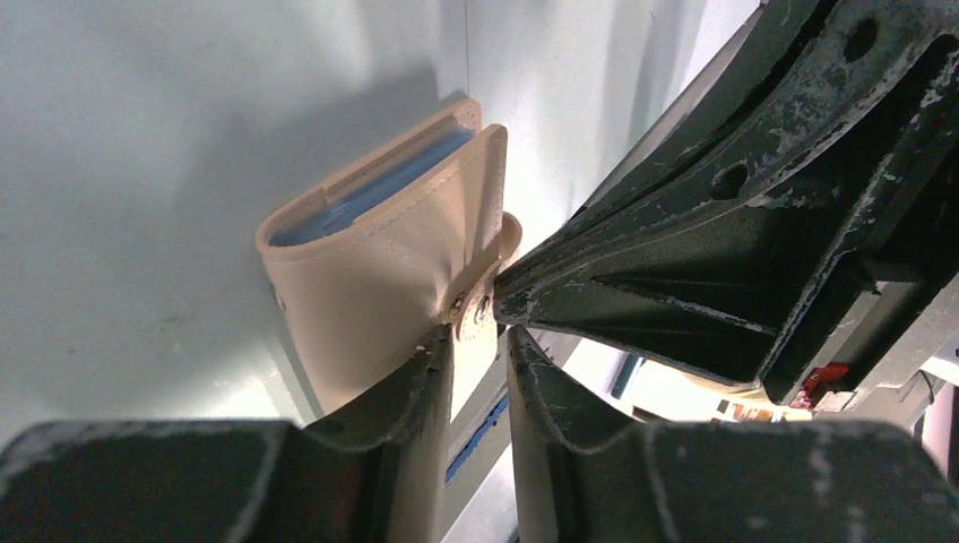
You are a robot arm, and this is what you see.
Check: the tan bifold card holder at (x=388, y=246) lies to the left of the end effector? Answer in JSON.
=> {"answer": true}
